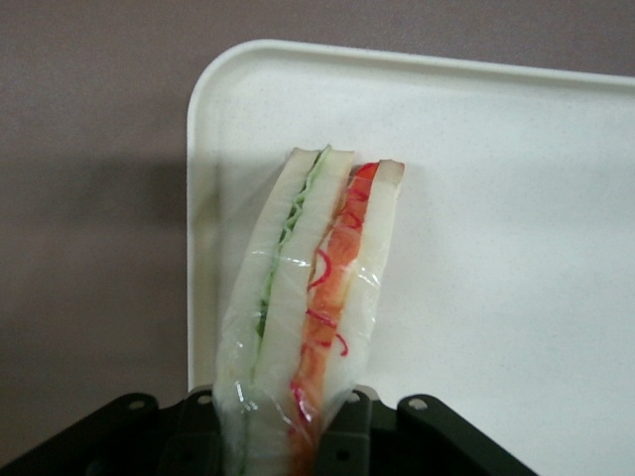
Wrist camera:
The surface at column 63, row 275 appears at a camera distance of 187 mm.
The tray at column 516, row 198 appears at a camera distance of 183 mm.
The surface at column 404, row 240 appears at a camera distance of 185 mm.
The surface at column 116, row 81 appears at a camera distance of 165 mm.
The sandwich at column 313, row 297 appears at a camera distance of 111 mm.
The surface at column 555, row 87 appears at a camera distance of 171 mm.
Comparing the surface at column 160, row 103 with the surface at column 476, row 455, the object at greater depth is the surface at column 160, row 103.
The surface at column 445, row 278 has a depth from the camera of 191 mm.
